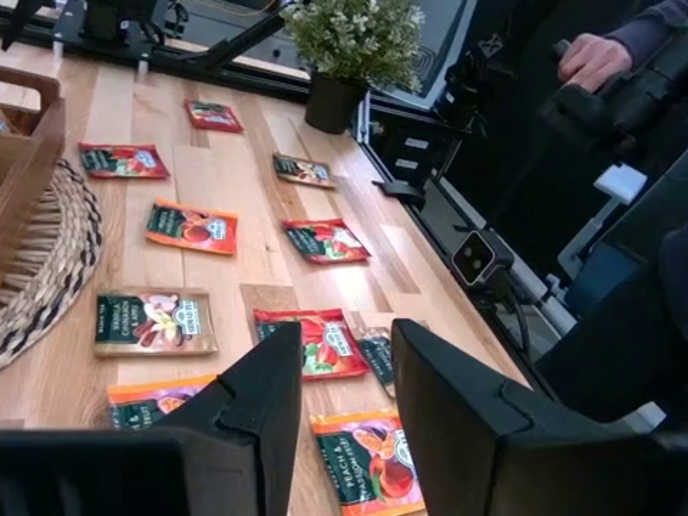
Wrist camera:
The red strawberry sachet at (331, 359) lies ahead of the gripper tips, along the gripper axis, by 19.4cm.
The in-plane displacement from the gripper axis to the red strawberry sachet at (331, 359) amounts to 0.6cm right and 12.4cm down.
